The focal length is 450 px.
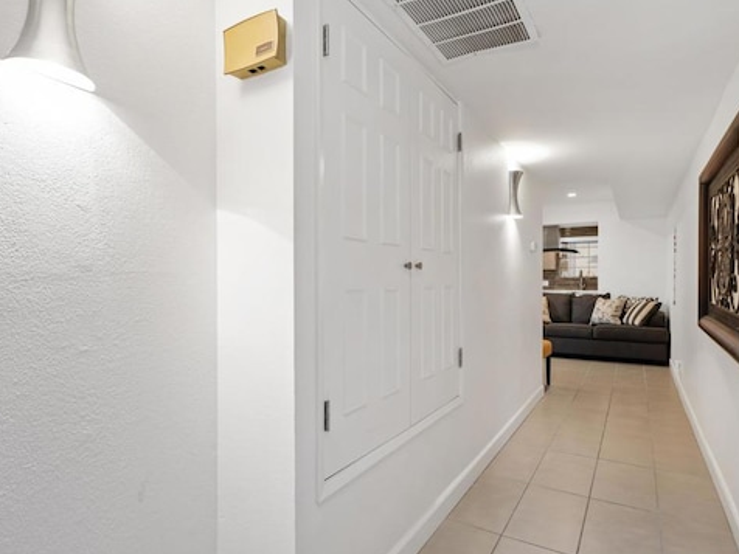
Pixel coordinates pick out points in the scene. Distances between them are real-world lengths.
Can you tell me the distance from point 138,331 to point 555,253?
8011 millimetres

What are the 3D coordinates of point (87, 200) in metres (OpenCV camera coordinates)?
(-0.69, -0.18, 1.09)

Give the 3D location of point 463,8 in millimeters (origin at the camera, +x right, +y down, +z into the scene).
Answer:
(336, -962, 1663)

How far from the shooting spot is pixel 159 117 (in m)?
1.28

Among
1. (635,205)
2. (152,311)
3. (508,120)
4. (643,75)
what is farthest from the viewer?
(635,205)

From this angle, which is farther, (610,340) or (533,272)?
(610,340)

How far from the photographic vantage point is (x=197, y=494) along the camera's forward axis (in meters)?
1.36

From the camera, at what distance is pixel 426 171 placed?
2.10m

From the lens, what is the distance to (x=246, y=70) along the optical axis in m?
1.34

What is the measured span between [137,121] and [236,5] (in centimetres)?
51

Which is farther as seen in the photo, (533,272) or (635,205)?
(635,205)

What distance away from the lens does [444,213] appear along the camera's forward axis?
2287 millimetres

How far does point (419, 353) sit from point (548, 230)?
6715mm

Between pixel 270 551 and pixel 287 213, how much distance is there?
3.26ft

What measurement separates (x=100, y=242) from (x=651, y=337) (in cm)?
667

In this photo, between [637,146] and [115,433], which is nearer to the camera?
[115,433]

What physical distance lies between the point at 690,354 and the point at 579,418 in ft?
3.90

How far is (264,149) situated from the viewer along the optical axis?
1.34m

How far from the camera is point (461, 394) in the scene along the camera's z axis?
96.4 inches

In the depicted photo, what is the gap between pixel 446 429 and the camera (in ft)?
7.51

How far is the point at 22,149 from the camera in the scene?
3.18ft

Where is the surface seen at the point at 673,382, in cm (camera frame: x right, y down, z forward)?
(342, 120, 511)

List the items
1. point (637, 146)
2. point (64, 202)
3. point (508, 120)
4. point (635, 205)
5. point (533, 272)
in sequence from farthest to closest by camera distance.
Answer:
point (635, 205)
point (533, 272)
point (637, 146)
point (508, 120)
point (64, 202)
